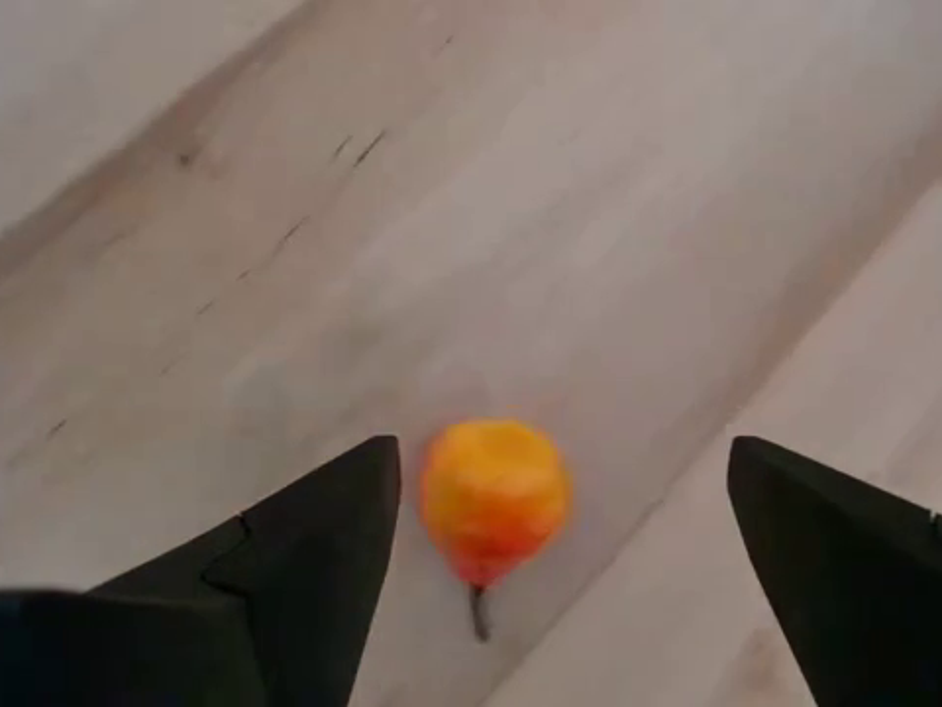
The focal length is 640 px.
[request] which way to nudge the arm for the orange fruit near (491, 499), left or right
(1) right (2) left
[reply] (2) left
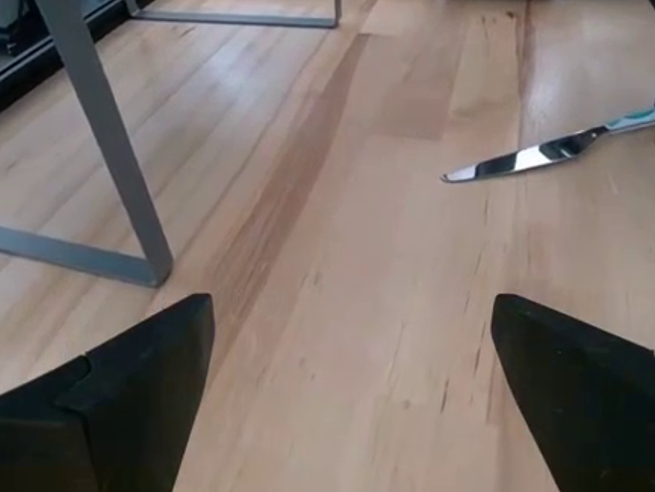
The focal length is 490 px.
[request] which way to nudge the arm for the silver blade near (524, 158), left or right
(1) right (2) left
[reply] (1) right
